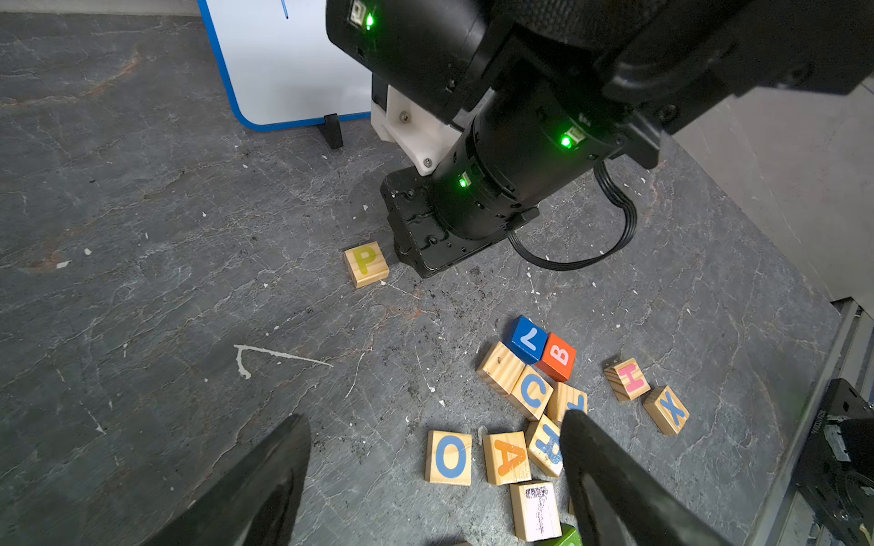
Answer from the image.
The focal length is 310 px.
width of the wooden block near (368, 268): 31 mm
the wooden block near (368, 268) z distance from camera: 259 mm
